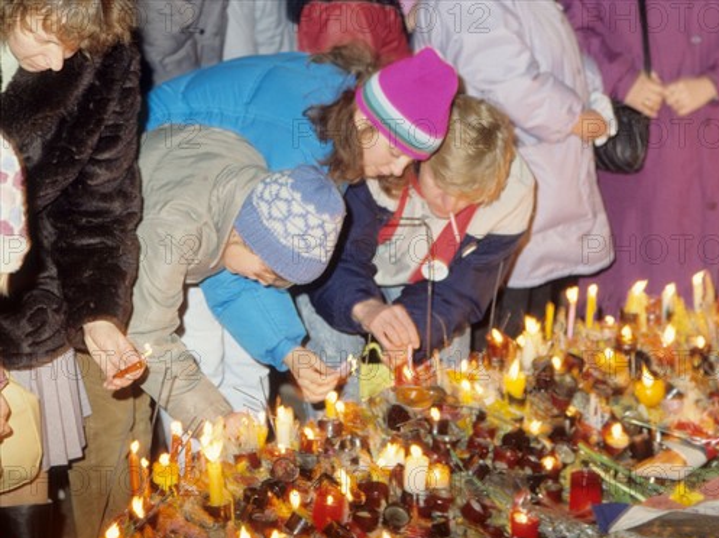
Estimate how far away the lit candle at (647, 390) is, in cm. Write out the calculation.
Opposite edges: (635, 380), (663, 399)
Actual size ≈ 9.2 cm
Size in the image = √((663 - 635)² + (399 - 380)²) = 34 px
Focal length ≈ 1280 px
Depth = focal length × actual size / size in the image = 1280 × 9.2 / 34 = 346.4 cm
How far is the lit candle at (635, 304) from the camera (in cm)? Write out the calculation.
Opposite edges: (641, 279), (638, 329)
Actual size ≈ 15.6 cm
Size in the image = √((641 - 638)² + (329 - 279)²) = 50 px
Depth = focal length × actual size / size in the image = 1280 × 15.6 / 50 = 399.4 cm
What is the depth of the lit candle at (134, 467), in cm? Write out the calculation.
Opposite edges: (133, 440), (137, 494)
Actual size ≈ 12.0 cm
Size in the image = √((137 - 133)² + (494 - 440)²) = 54 px
Depth = focal length × actual size / size in the image = 1280 × 12.0 / 54 = 284.4 cm
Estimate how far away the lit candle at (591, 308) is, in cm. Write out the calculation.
Opposite edges: (593, 284), (589, 328)
Actual size ≈ 13.6 cm
Size in the image = √((593 - 589)² + (328 - 284)²) = 44 px
Depth = focal length × actual size / size in the image = 1280 × 13.6 / 44 = 395.6 cm
